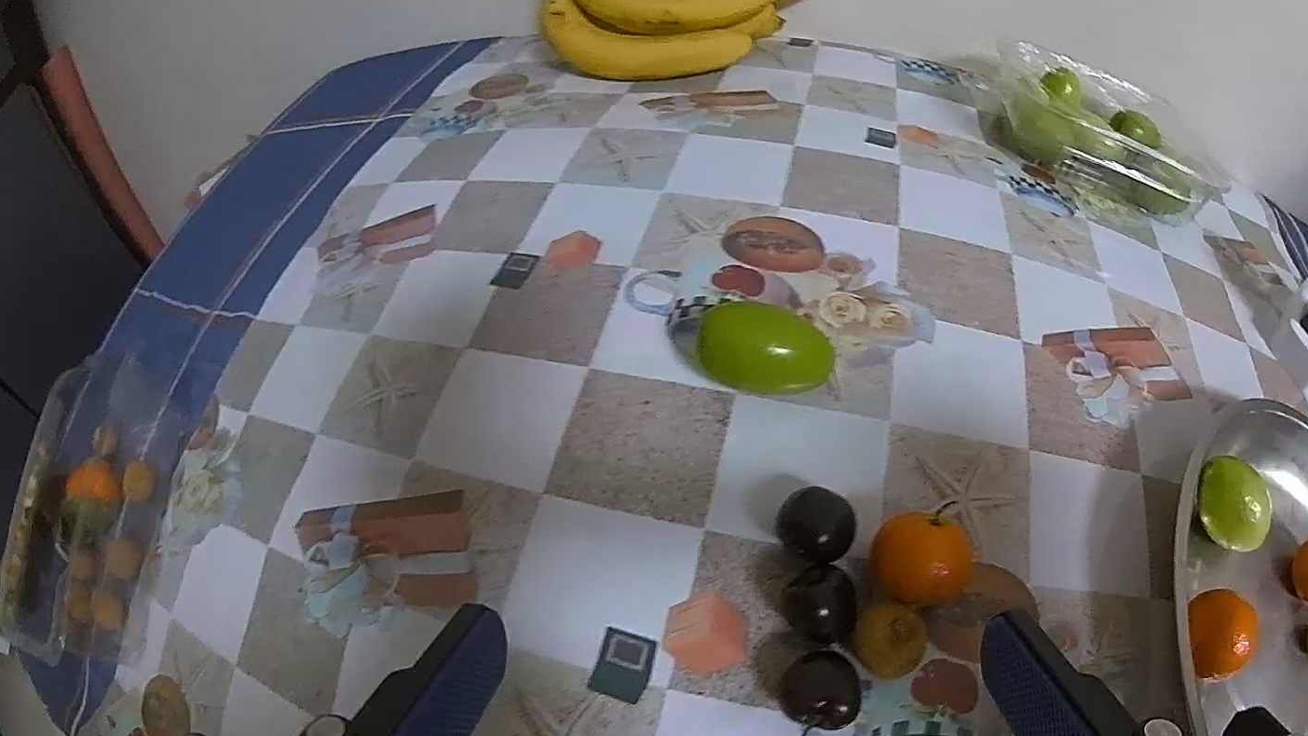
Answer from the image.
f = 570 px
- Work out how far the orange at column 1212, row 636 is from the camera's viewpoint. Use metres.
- Its depth is about 0.164 m.
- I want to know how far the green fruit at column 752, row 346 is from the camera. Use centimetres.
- 22.0 cm.
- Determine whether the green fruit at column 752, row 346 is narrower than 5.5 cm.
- Yep
